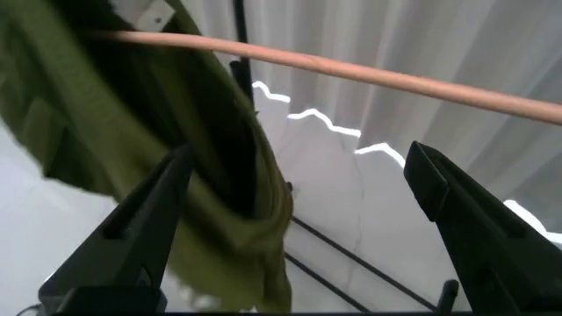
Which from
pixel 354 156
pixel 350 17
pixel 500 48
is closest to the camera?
pixel 500 48

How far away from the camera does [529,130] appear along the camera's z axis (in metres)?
0.917

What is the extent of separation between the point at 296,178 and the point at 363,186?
0.298m

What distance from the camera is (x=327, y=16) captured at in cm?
108.9

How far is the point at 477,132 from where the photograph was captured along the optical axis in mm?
1031

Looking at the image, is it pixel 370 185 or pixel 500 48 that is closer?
pixel 500 48

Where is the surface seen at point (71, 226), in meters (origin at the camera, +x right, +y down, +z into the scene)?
(-0.824, 0.281, 1.111)

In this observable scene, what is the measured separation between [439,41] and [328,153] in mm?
647

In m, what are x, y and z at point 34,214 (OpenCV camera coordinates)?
(-0.994, 0.238, 1.135)

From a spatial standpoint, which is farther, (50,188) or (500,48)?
(50,188)

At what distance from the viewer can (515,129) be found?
94.2 centimetres

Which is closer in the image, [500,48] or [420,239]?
[500,48]

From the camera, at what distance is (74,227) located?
1109 millimetres

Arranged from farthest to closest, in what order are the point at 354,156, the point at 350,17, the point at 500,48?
the point at 354,156
the point at 350,17
the point at 500,48

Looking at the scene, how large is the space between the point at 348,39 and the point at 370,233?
2.540ft

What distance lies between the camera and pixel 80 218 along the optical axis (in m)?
1.138

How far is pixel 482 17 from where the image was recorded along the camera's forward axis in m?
0.800

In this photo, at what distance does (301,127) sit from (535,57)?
92.9cm

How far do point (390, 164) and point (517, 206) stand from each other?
1.678 ft

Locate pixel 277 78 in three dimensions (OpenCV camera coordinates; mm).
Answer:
(-8, -415, 1503)

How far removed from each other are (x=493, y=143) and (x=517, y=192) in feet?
0.787

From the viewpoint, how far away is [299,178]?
128.9 centimetres

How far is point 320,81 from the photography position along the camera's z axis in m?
1.333
